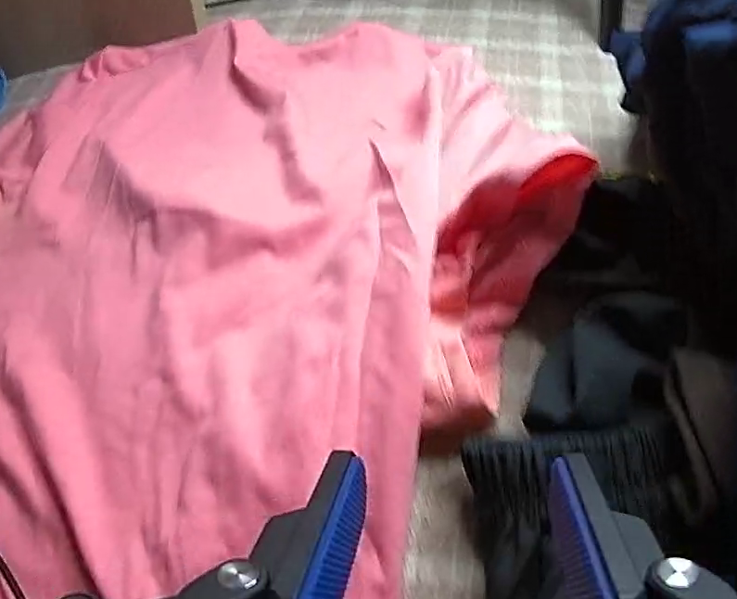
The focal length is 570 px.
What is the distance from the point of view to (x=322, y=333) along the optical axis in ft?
0.88

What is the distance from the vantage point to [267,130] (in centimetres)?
35.3

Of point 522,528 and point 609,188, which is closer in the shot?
point 522,528

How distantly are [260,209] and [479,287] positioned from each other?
13.5 centimetres

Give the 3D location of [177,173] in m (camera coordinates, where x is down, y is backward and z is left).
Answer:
(-0.079, -0.346, 0.123)

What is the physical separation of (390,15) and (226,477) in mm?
353

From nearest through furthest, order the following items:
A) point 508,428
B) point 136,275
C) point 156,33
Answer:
point 508,428 < point 136,275 < point 156,33

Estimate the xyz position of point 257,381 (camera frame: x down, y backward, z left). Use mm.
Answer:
(37, -259, 52)

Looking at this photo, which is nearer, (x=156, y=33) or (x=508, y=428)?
(x=508, y=428)

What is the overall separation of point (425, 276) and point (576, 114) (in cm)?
15.0

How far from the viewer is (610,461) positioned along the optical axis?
17.1 centimetres

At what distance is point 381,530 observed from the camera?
0.704ft

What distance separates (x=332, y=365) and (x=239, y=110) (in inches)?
8.14

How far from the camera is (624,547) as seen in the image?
7.7cm

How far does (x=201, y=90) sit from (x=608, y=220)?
30.4 cm

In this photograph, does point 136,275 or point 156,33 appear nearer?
point 136,275

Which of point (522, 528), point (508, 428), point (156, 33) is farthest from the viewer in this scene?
point (156, 33)

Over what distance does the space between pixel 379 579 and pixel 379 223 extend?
174 mm

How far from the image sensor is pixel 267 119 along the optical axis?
1.177ft

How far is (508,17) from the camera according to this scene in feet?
1.28

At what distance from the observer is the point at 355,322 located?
26.7 centimetres

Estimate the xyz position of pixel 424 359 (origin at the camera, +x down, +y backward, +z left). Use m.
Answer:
(0.026, -0.251, -0.024)

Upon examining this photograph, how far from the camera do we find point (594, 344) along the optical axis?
0.661 ft
